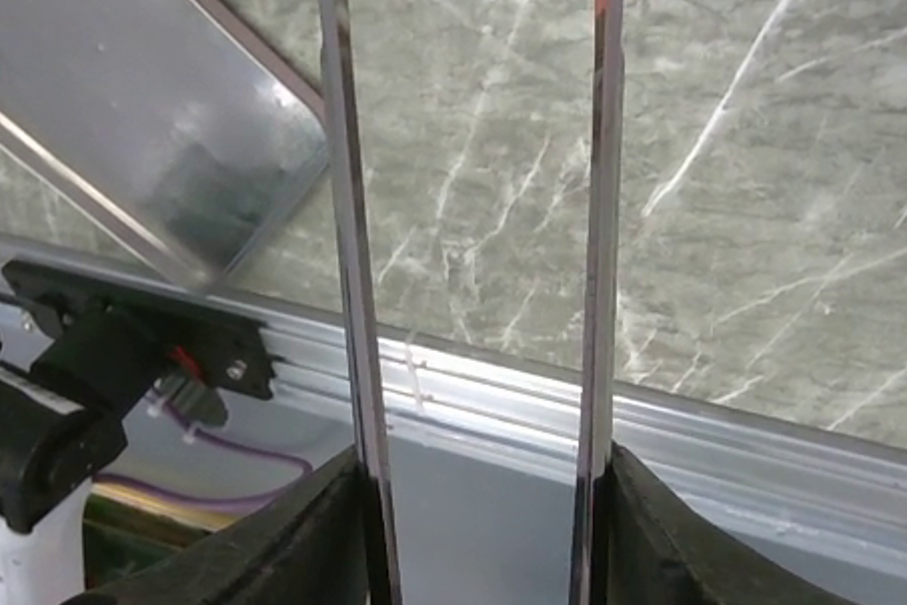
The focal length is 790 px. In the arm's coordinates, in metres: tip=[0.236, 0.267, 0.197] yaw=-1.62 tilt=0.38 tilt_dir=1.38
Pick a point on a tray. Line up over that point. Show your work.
Tray: pixel (109, 69)
Where the gripper would land: (485, 462)
Gap right in the picture ≈ -0.274 m
Gap up in the picture ≈ -0.054 m, ignoring height (the point only appears above the landing spot because of the viewpoint)
Picture right, in the arm's axes = (cos(yaw), sin(yaw)) = (cos(-1.62), sin(-1.62)) = (-0.049, -0.999)
Picture up, in the arm's axes = (-sin(yaw), cos(yaw)) = (0.999, -0.049)
Move = gap right · picture right + gap up · picture up = -0.274 · (-0.049, -0.999) + (-0.054) · (0.999, -0.049) = (-0.041, 0.276) m
Target = tip + move = (0.236, 0.267) + (-0.041, 0.276) = (0.195, 0.543) m
Length of the move = √((-0.041)² + 0.276²) = 0.279 m
Already lined up (within 0.02 m)? 0.279 ≥ 0.02, so no
